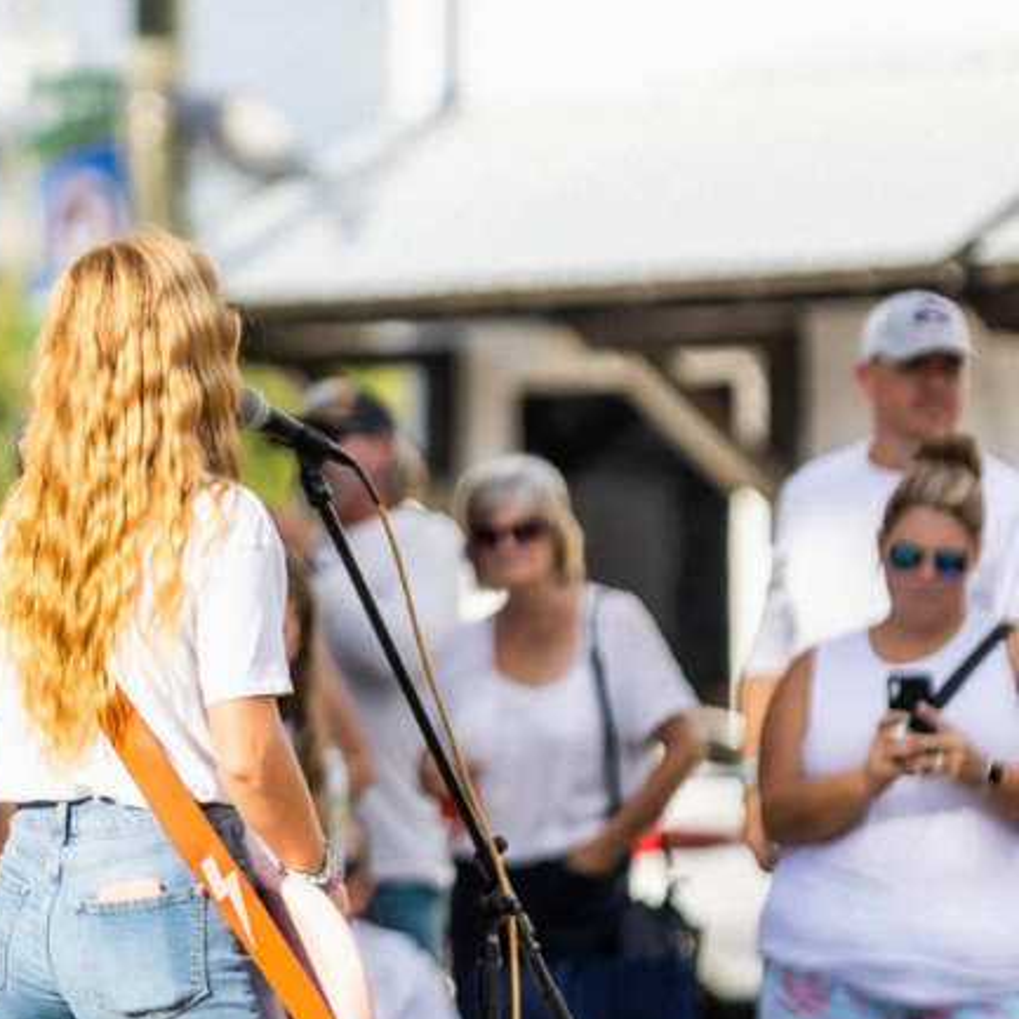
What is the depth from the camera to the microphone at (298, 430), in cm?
1025.0
